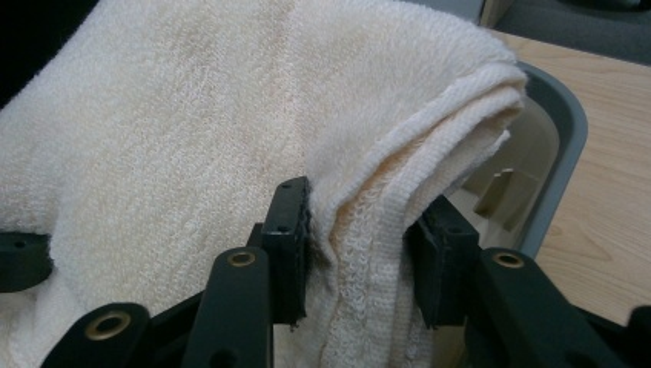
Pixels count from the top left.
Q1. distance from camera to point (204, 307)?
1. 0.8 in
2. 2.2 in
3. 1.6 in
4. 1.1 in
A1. 2

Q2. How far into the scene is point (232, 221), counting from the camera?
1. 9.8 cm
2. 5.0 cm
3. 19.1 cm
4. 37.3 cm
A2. 1

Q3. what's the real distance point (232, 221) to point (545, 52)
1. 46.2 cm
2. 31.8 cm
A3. 2

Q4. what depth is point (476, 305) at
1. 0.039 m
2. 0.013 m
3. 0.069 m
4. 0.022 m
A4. 3

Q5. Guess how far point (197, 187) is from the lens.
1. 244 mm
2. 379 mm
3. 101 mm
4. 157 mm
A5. 3

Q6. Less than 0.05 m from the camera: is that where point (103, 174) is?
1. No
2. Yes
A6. 1

